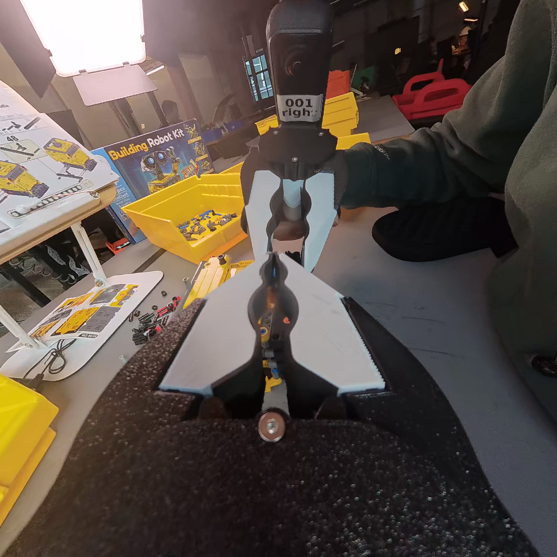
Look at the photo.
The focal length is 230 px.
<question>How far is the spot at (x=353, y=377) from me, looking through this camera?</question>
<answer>The z-distance from the camera to the spot at (x=353, y=377) is 67 millimetres.</answer>
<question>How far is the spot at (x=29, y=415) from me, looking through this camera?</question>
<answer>The z-distance from the camera to the spot at (x=29, y=415) is 204 millimetres.</answer>
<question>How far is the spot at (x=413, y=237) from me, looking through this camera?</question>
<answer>The z-distance from the camera to the spot at (x=413, y=237) is 313 millimetres.</answer>
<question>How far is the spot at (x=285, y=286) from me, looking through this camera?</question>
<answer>The z-distance from the camera to the spot at (x=285, y=286) is 104 millimetres.</answer>
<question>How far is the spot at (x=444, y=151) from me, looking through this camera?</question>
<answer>The z-distance from the camera to the spot at (x=444, y=151) is 311 millimetres.</answer>
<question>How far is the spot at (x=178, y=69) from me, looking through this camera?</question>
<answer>The z-distance from the camera to the spot at (x=178, y=69) is 3636 millimetres.</answer>
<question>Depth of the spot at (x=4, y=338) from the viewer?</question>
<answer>The spot at (x=4, y=338) has a depth from the camera of 418 millimetres.</answer>
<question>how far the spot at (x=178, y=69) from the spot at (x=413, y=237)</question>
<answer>The direct distance between the spot at (x=178, y=69) and the spot at (x=413, y=237) works out to 4925 millimetres.</answer>
